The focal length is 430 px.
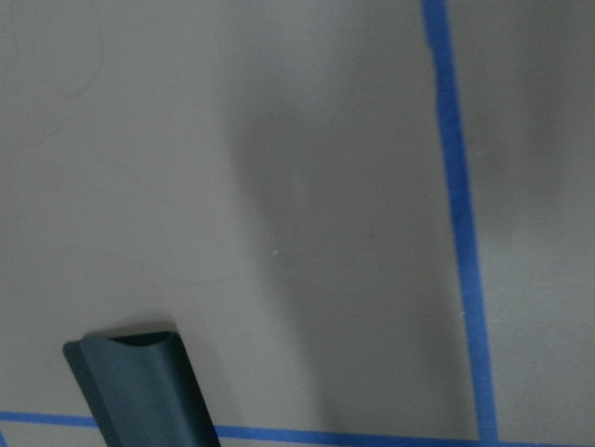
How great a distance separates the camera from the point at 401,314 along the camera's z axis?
0.755ft

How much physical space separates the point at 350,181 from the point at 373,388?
12.4 centimetres

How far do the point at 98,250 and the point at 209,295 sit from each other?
0.268ft

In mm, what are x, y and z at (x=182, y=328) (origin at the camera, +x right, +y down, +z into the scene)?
(-74, 69, 278)

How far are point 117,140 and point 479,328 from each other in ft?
0.735

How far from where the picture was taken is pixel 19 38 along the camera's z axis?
247 millimetres

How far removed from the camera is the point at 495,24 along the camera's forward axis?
7.03 inches

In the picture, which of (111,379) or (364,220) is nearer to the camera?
(364,220)

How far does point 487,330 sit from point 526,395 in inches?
1.67

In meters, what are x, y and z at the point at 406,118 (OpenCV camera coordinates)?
(0.051, -0.048, 0.200)

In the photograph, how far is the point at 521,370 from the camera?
0.220 metres

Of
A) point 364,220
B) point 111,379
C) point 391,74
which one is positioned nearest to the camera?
point 391,74

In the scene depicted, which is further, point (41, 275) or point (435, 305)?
point (41, 275)

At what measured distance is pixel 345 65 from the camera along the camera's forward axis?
20.0 cm

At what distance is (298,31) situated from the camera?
0.202m

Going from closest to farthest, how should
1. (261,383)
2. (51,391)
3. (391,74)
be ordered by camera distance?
(391,74) < (261,383) < (51,391)

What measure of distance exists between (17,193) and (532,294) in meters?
0.314

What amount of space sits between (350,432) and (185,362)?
113 mm

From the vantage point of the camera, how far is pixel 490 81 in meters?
0.185

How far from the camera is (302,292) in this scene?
9.60 inches

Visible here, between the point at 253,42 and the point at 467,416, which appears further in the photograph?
the point at 467,416

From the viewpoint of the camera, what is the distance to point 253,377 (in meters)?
0.273

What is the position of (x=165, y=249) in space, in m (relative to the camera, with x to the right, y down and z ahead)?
(-0.081, 0.017, 0.262)
